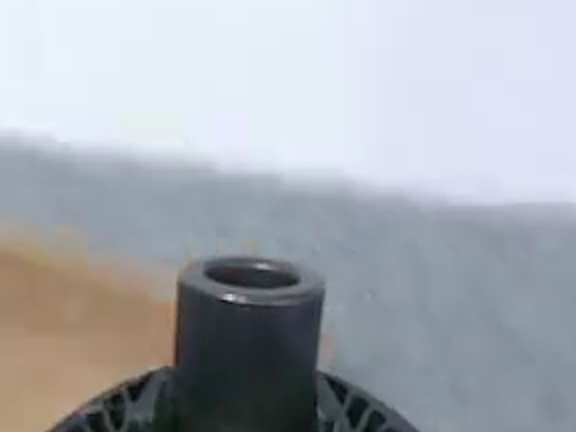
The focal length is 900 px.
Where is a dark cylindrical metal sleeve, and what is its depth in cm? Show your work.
Location: (247, 345)
Opposite edges: (174, 404), (314, 413)
Size in pixels = sqrt((314 - 174)**2 + (413 - 404)**2) = 140 px
Real size ~ 1.8 cm
Distance from the camera = focal length * real size / size in pixels = 900 * 1.8 / 140 = 11.6 cm
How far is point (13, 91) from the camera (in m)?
0.501
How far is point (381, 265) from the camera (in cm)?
43.7
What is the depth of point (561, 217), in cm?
49.5
